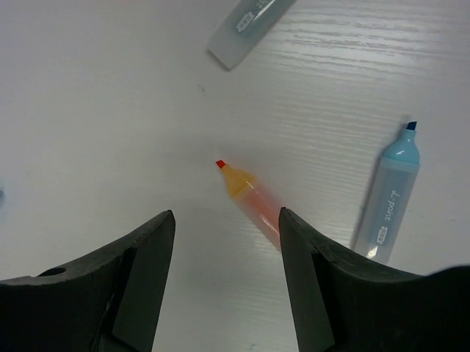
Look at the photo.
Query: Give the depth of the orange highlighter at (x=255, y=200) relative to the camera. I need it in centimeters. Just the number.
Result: 20.8
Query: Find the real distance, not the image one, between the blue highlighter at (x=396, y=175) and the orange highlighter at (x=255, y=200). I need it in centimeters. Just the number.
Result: 9.4
